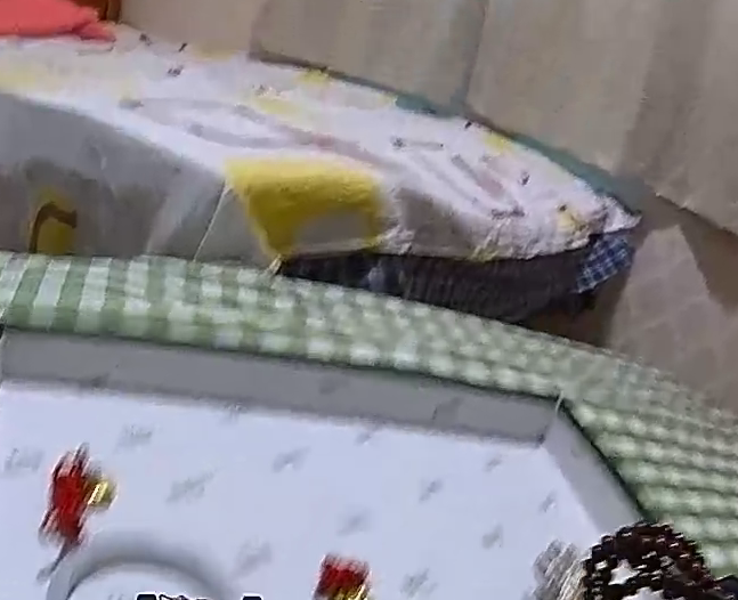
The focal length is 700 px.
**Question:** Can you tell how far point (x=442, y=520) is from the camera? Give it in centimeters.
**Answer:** In this image, the depth of point (x=442, y=520) is roughly 33.6cm.

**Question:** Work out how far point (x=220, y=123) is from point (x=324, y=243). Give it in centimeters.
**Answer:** The distance from point (x=220, y=123) to point (x=324, y=243) is 24.0cm.

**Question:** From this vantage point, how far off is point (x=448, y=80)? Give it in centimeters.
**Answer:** Measured from the camera, point (x=448, y=80) is 197.9cm away.

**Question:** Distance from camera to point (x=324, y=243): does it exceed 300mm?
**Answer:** Yes

